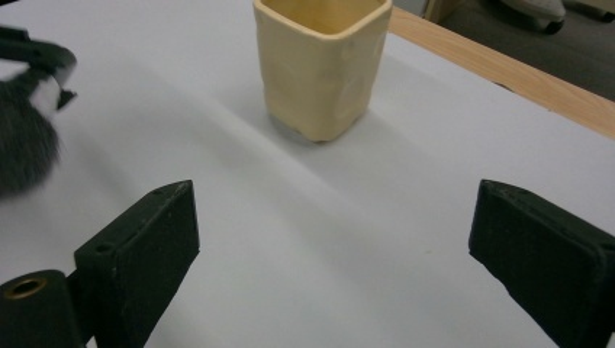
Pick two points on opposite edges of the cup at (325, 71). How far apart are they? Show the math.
Actual size ~ 9.7 cm
Edge pixels: (261, 71), (377, 71)
Size in pixels = 377 - 261 = 116 px
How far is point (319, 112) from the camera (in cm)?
25.5
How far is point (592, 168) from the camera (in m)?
0.283
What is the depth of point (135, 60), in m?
0.362
